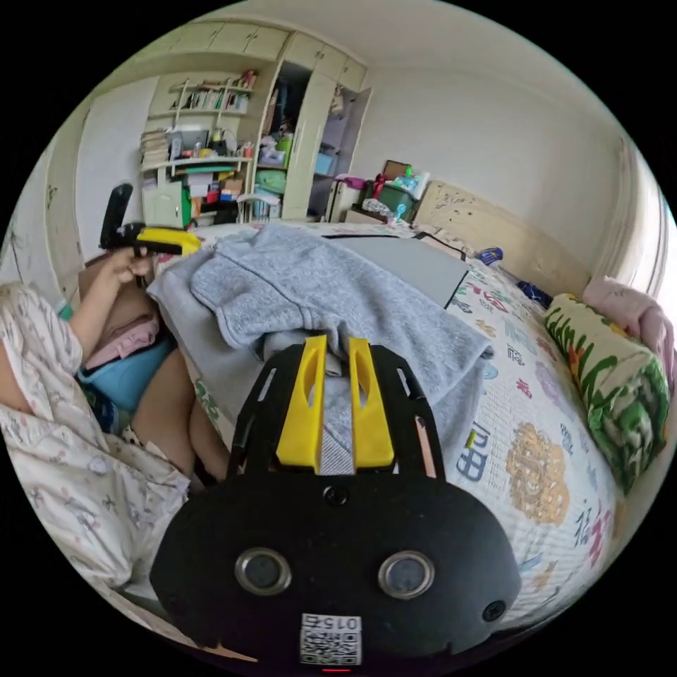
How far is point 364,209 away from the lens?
2.095 metres

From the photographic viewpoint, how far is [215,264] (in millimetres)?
330

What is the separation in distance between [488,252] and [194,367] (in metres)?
2.772

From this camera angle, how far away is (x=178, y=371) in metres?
0.397

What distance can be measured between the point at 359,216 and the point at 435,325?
7.497 feet

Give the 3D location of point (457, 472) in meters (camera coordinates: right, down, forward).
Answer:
(0.155, 0.163, 0.196)

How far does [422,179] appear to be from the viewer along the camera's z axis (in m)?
1.920

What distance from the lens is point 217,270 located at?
0.325 meters

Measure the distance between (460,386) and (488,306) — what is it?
58.2 cm

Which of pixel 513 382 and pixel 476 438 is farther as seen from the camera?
pixel 513 382

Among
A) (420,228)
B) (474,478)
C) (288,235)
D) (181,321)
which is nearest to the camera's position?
(474,478)

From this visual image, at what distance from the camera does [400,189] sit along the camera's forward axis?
6.251ft

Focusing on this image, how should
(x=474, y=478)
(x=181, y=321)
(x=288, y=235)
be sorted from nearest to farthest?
1. (x=474, y=478)
2. (x=181, y=321)
3. (x=288, y=235)

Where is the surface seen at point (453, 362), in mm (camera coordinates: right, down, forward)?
(213, 33, 325)

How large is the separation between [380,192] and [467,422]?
2.750m

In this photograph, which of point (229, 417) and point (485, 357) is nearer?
point (229, 417)

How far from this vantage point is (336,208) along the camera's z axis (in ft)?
8.066

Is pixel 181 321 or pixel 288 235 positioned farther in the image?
pixel 288 235

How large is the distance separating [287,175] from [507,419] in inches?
133.04

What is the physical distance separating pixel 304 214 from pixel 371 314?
3.365 meters

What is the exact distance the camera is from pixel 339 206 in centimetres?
239.8

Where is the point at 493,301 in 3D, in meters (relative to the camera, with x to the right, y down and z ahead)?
(0.716, -0.196, 0.732)

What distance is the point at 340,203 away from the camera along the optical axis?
2.355m
